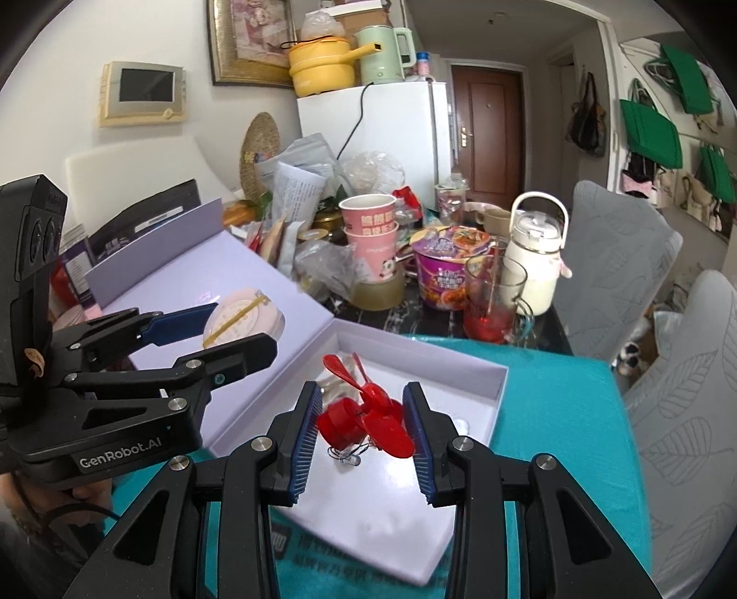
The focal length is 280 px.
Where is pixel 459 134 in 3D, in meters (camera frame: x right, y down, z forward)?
(1.186, -2.195, 2.821)

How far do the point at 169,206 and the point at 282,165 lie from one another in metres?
0.239

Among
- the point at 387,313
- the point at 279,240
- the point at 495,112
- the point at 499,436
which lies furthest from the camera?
the point at 495,112

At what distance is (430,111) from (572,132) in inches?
56.93

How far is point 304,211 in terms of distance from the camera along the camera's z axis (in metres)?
0.474

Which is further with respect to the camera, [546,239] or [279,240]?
[279,240]

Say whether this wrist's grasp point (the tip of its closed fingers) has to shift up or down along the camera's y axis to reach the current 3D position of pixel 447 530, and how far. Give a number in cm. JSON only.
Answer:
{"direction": "down", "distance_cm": 14.3}

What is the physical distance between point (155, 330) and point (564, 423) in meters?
0.367

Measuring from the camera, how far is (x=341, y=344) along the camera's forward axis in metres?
0.360

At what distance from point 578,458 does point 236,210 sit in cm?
70.4

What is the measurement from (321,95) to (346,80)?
0.313 feet

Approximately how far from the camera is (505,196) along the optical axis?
3.075 m

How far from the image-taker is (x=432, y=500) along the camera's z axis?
2.55 inches

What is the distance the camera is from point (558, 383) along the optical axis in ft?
0.890

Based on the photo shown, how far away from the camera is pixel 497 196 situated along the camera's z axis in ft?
10.219

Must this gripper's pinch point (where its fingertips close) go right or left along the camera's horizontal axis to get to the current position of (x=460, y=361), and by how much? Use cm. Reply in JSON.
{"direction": "right", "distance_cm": 9.9}

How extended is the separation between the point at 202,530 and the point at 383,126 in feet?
3.059

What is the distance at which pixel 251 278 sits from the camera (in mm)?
331

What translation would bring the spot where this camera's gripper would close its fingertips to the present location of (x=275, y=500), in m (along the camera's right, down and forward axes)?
(-0.025, 0.015, -0.066)

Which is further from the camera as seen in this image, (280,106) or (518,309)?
(280,106)

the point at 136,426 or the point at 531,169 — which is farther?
the point at 531,169

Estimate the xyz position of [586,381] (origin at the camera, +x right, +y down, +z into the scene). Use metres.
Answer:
(0.272, 0.081, 0.259)

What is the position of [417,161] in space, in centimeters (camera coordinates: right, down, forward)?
(17.0, -47.7, 78.0)

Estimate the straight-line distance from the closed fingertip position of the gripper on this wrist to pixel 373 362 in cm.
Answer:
21.8

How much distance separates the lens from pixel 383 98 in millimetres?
674

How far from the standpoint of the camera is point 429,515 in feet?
0.634

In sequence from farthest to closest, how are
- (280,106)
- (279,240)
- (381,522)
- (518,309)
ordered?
(280,106) > (279,240) > (518,309) > (381,522)
